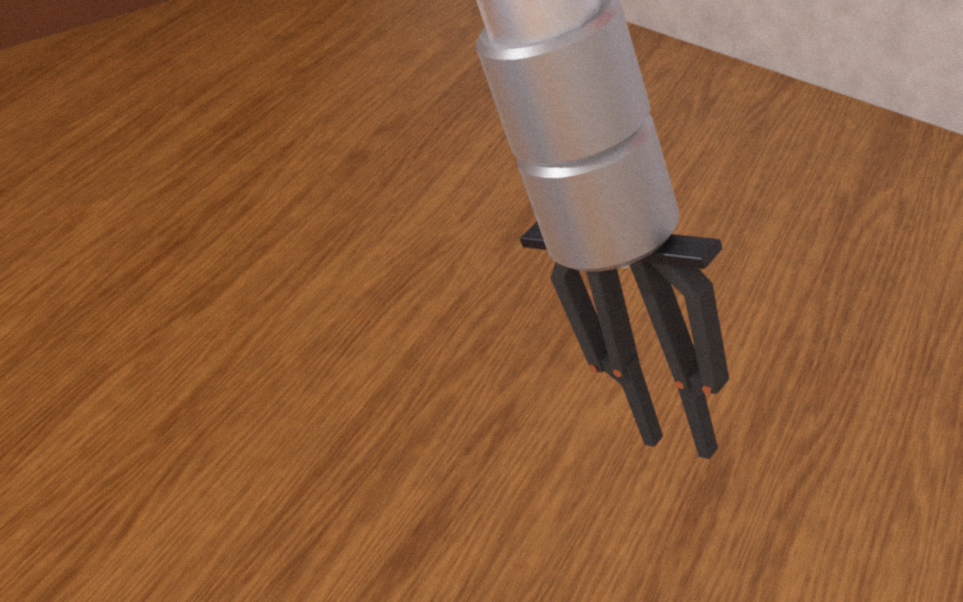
> Which is farther away in this picture, pixel (639, 81) or pixel (654, 120)?
I'd go with pixel (654, 120).
> Which is farther away in this picture, pixel (700, 255) or pixel (811, 564)?
I'd go with pixel (811, 564).
> Which is farther away in this picture, pixel (809, 80) or pixel (614, 94)?
I'd go with pixel (809, 80).
> Report the depth value at pixel (560, 284).
Looks like 67.4 cm.
> How far are pixel (639, 81) and pixel (811, 564) from each other?
About 128.9 cm apart.
